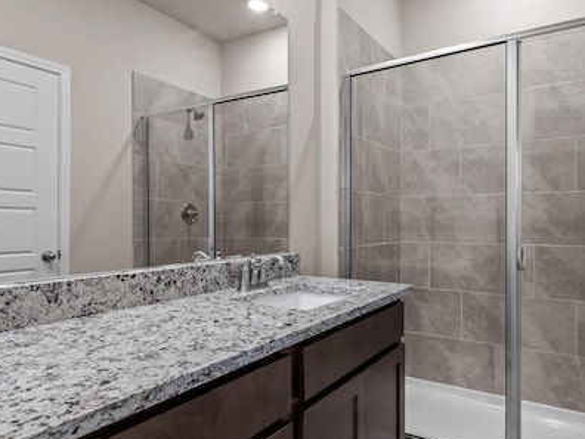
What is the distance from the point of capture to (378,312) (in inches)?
56.4

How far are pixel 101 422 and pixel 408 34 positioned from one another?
115 inches

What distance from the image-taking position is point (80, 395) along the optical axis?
0.63 m

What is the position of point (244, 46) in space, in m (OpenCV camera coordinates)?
(-0.19, -0.69, 1.76)

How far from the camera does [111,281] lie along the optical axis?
122 centimetres

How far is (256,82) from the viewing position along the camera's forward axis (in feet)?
5.96

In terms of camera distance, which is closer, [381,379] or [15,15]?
[15,15]

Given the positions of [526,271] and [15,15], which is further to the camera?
[526,271]

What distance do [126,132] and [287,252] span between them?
95 cm

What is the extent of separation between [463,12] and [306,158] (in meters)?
1.49

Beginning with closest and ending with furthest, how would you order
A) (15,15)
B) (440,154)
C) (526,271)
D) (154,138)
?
1. (15,15)
2. (154,138)
3. (526,271)
4. (440,154)

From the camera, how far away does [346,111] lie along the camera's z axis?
89.0 inches

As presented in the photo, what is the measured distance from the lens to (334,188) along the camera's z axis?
2177 millimetres

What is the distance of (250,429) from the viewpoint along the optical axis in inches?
34.4

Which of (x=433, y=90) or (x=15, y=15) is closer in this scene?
(x=15, y=15)

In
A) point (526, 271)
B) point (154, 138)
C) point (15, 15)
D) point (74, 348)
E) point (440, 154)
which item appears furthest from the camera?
point (440, 154)

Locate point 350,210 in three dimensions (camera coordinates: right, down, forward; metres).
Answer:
(0.30, -0.05, 2.26)

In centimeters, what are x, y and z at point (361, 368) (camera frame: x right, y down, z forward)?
(21, 45, 131)

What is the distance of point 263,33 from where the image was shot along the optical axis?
1.84 m

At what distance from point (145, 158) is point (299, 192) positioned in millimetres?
877

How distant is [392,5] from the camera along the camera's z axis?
2769mm

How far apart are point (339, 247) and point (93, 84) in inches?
52.7

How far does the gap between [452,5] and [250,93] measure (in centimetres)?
170
